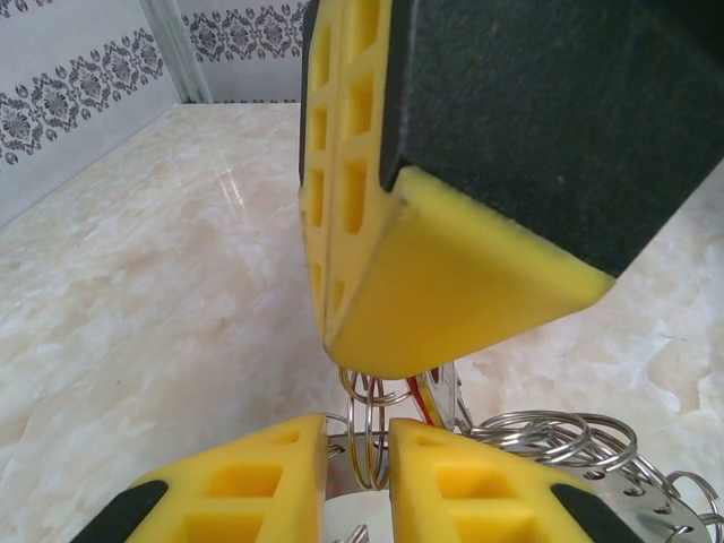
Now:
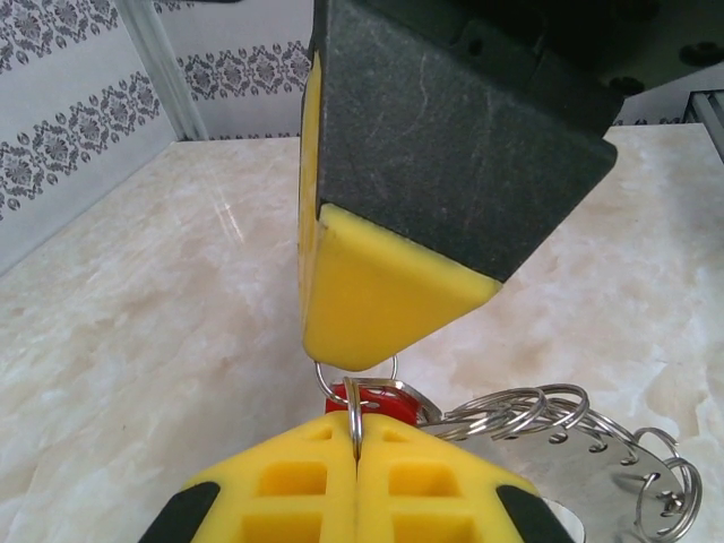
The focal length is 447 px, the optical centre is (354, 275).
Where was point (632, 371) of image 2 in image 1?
[636, 345]
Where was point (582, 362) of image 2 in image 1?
[585, 334]
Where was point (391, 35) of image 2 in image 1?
moved
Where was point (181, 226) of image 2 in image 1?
[182, 187]
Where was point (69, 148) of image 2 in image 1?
[69, 104]
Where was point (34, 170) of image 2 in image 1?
[33, 124]
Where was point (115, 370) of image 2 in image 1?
[111, 326]
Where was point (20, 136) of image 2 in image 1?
[19, 88]
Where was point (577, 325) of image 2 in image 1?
hidden
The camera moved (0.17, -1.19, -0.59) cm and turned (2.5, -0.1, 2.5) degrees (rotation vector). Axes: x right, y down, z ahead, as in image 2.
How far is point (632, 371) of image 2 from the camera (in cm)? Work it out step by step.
Same point in image 1: (636, 345)
Lens distortion: small
Without the rotation = (636, 345) rotated by (-2.5, 0.1, -2.5) degrees = (642, 353)
Parallax in y = 353 - 371 = -18 px
Pixels from centre = 353 - 275 = 78 px
Depth = (focal length * move down - pixels from centre * move ahead) / parallax = (447 * (-1.19) - 78 * (-0.59)) / (-18) = (-531.93 - (-46.02)) / (-18) = -485.91 / (-18) = 27.0 cm
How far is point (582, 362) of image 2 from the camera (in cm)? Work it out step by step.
Same point in image 1: (585, 334)
Lens distortion: small
Without the rotation = (585, 334) rotated by (-2.5, 0.1, -2.5) degrees = (590, 344)
Parallax in y = 344 - 362 = -18 px
Pixels from centre = 344 - 275 = 69 px
Depth = (focal length * move down - pixels from centre * move ahead) / parallax = (447 * (-1.19) - 69 * (-0.59)) / (-18) = (-531.93 - (-40.71)) / (-18) = -491.22 / (-18) = 27.3 cm
